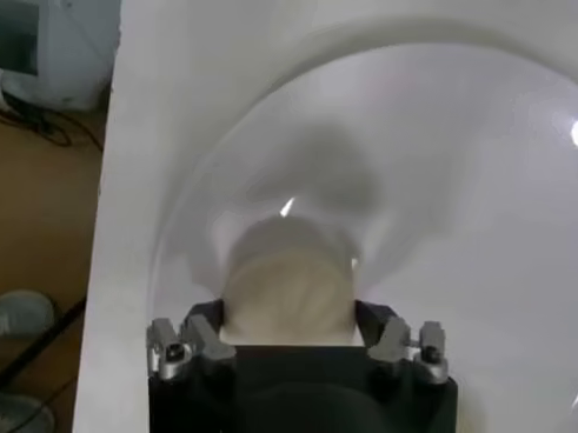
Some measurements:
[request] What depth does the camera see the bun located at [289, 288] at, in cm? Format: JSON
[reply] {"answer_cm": 22.5}
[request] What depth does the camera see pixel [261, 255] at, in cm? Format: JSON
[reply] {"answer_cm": 23.4}
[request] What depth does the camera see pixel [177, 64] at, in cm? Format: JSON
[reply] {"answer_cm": 23.0}
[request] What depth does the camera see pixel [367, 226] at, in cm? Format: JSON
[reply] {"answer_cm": 24.0}
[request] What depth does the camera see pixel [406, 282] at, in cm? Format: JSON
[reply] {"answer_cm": 24.7}
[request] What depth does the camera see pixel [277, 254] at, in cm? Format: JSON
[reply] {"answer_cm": 23.1}
